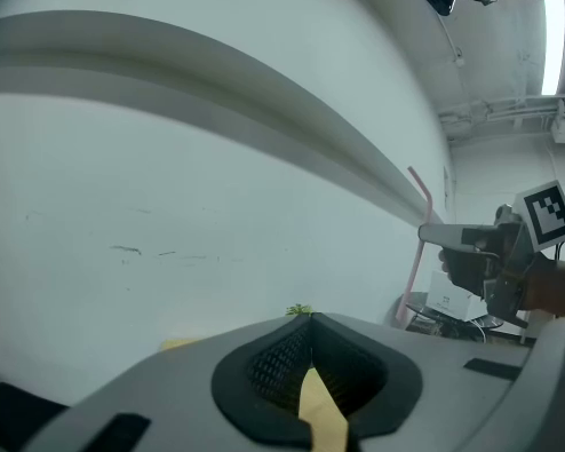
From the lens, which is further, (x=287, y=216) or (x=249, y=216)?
(x=287, y=216)

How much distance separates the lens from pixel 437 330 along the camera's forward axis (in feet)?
3.86

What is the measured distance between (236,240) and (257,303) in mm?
220

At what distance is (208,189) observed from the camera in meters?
0.46

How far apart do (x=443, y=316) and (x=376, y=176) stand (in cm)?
92.7

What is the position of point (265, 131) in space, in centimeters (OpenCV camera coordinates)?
(-5.9, -30.8, 52.6)

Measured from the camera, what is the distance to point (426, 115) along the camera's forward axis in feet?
3.74

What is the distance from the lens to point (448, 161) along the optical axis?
1754 mm

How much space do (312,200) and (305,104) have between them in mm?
330

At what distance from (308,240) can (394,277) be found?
0.89m

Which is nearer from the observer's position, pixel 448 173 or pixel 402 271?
pixel 402 271

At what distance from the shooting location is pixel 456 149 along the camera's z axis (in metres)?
1.87

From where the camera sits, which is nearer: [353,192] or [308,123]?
[308,123]

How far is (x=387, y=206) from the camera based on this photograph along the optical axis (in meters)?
0.96

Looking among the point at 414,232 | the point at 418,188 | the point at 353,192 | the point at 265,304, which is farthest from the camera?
the point at 414,232

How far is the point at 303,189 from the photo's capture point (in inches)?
24.26

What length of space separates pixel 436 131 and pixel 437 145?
0.22 metres

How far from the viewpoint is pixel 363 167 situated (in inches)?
31.30

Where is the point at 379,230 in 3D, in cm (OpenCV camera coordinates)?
(56.1, 2.4, 90.6)

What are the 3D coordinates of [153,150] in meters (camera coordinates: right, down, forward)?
(-0.328, -0.189, 0.374)

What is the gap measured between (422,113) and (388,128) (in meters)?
0.97

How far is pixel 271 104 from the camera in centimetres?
49.3

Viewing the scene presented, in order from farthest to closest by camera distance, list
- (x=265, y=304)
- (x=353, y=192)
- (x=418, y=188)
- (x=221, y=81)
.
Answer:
(x=418, y=188), (x=353, y=192), (x=265, y=304), (x=221, y=81)
